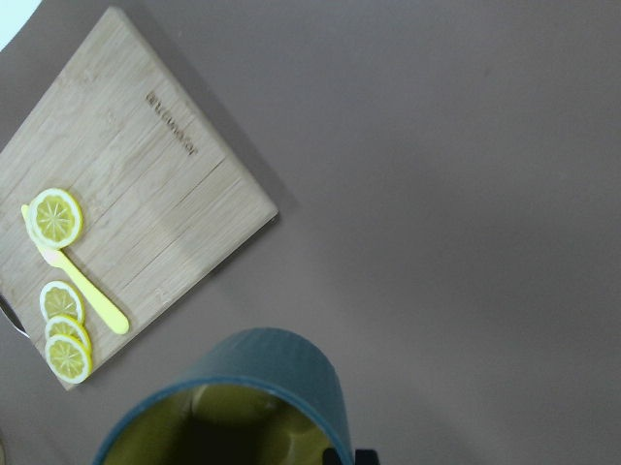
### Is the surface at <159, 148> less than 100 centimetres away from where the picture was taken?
yes

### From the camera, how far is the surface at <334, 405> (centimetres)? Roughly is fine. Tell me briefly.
I'd estimate 17 centimetres.

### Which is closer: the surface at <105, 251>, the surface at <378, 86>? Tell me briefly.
Going with the surface at <378, 86>.

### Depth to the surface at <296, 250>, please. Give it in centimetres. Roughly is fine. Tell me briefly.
Depth: 40 centimetres.

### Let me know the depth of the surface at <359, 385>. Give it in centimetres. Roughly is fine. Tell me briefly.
It's 40 centimetres away.

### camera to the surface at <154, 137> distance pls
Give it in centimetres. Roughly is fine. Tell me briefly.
40 centimetres from the camera.

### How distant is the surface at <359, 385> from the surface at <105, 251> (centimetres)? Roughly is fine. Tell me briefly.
Close to 28 centimetres.

